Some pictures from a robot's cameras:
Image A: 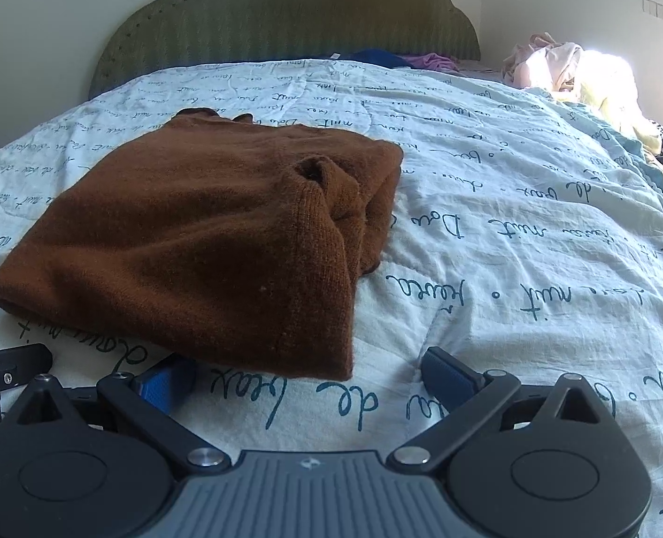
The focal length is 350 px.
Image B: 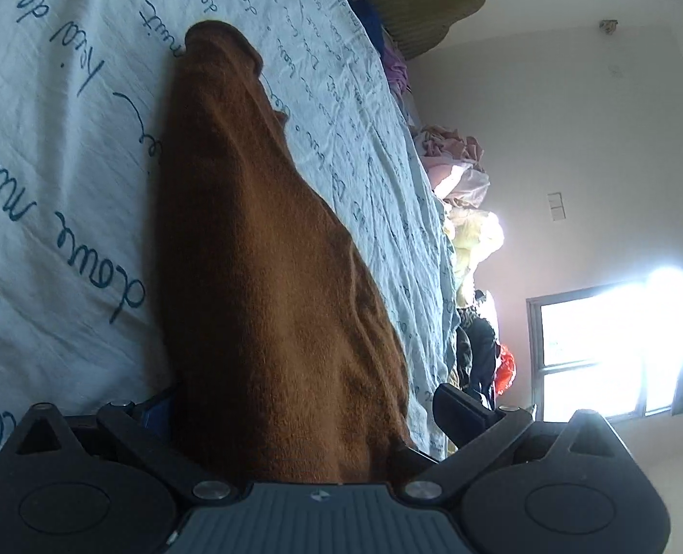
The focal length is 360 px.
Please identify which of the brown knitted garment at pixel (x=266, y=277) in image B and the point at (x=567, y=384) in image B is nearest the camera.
the brown knitted garment at pixel (x=266, y=277) in image B
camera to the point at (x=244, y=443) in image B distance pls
11.5 cm
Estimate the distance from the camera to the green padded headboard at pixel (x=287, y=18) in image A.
111.7 cm
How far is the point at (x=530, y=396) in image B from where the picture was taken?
231.7 cm
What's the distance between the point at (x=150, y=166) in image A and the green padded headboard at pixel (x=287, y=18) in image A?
129.5 cm
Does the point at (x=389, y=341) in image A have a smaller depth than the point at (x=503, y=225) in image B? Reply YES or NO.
YES
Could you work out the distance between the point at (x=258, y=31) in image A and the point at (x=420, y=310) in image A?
134.5 cm
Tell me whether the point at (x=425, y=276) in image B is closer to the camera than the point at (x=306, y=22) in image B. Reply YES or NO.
NO
